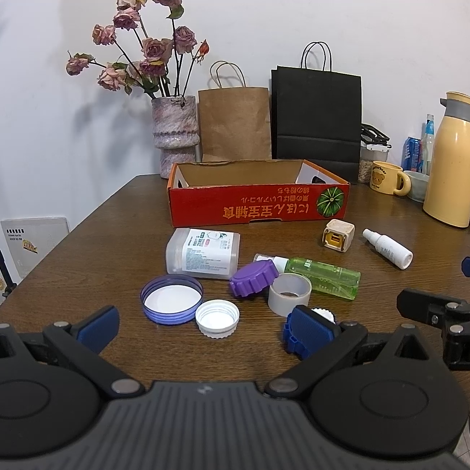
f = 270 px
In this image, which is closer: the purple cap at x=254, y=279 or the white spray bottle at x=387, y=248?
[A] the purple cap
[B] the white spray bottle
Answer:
A
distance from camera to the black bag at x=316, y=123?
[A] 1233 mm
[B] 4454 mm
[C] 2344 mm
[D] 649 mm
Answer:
D
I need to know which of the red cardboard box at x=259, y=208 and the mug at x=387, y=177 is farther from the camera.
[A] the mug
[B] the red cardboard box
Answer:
A
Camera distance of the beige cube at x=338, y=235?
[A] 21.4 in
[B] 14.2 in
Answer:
B
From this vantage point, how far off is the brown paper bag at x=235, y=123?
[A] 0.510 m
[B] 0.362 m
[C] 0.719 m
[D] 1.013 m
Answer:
C
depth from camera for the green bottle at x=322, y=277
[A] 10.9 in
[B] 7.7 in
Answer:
A
